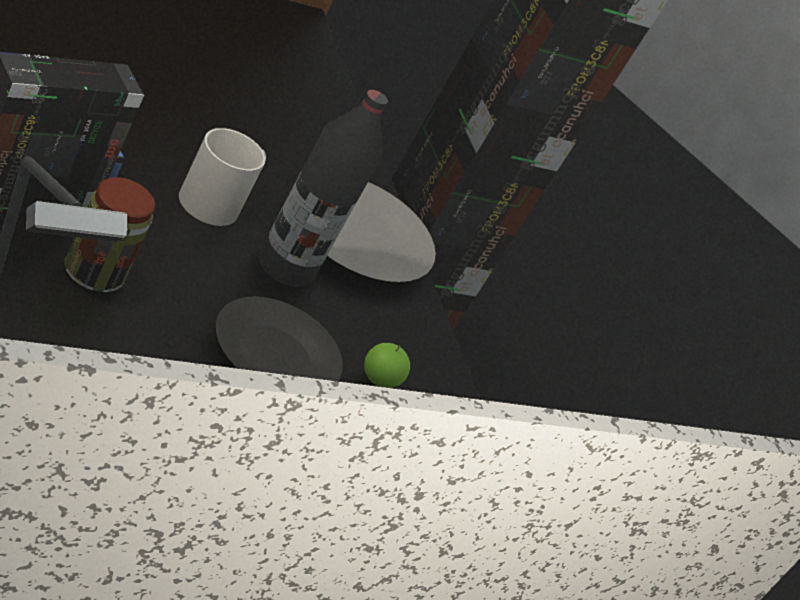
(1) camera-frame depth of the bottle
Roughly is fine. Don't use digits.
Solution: two hundred centimetres
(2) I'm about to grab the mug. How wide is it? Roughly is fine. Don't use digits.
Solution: nine centimetres
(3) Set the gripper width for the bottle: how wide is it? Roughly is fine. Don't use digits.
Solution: eight centimetres
